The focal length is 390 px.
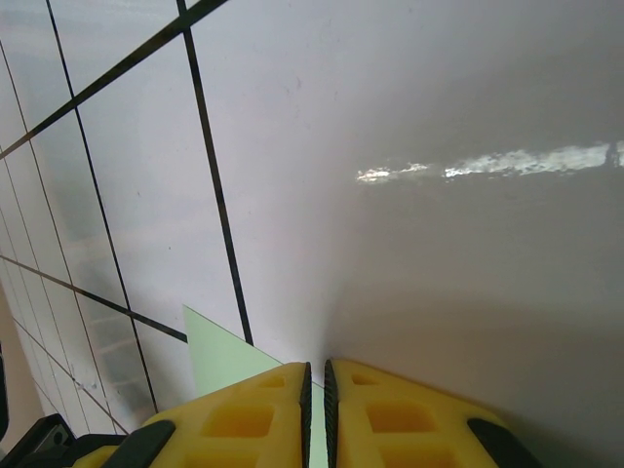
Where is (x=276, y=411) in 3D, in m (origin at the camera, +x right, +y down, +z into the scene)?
(-0.006, 0.030, 0.066)

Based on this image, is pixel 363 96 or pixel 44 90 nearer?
pixel 363 96

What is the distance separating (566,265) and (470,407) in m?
0.030

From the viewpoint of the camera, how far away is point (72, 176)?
0.640ft

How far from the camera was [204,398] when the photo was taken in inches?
2.82

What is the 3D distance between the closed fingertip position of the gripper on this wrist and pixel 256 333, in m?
0.027

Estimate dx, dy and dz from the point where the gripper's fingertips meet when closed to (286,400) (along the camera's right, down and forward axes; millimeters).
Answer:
(-7, -5, -24)

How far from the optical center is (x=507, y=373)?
6.3 centimetres

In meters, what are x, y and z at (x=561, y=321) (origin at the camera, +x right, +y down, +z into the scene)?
(0.036, 0.012, 0.055)

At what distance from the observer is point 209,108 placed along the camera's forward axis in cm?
9.9

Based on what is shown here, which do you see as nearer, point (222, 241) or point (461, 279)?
point (461, 279)

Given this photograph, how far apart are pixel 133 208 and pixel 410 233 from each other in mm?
121

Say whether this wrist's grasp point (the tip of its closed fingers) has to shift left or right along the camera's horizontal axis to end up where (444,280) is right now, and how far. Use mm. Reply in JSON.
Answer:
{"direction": "right", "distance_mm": 21}

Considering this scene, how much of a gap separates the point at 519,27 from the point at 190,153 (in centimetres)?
8.7

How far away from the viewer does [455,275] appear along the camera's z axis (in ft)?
0.213

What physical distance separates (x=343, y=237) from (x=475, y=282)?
27 mm

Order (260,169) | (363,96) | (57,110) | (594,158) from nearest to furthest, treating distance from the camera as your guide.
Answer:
(594,158) → (363,96) → (260,169) → (57,110)

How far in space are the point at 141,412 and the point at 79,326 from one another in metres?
0.095

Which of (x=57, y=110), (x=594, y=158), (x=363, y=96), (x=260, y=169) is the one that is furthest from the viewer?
(x=57, y=110)

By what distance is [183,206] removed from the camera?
122 mm

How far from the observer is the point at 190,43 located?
0.098 m

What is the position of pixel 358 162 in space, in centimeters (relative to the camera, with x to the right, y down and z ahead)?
(0.9, -1.4, 7.3)

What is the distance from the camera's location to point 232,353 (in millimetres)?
126

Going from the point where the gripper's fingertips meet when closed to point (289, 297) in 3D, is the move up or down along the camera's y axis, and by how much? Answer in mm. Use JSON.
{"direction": "up", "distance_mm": 19}

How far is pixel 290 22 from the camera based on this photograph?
0.247 ft
